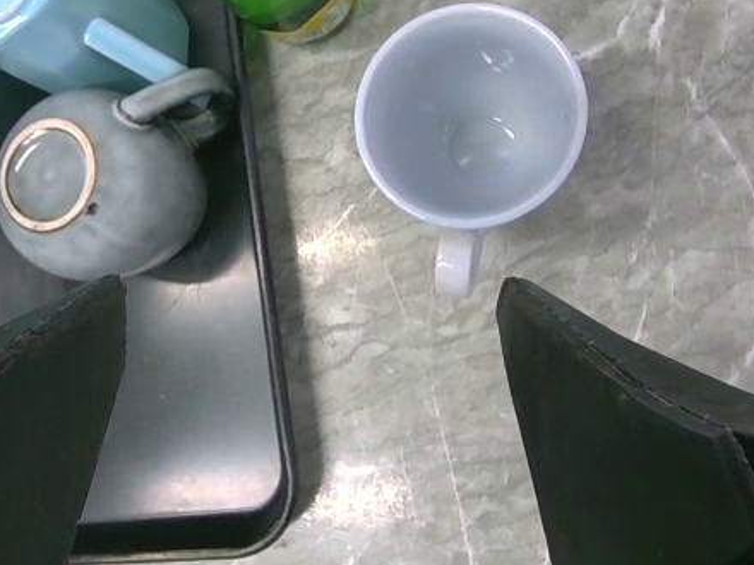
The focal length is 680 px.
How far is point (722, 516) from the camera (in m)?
0.062
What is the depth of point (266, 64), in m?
0.383
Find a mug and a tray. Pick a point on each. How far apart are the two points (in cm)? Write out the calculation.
Mug: at (472, 101), depth ≈ 30.4 cm
Tray: at (194, 466), depth ≈ 36.8 cm
Difference across the image ≈ 23.5 cm
Depth difference = 36.8 − 30.4 = 6.4 cm
Distance = √(difference across the image² + depth difference²) = √(23.5² + 6.4²) = 24.4 cm
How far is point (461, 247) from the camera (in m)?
0.258
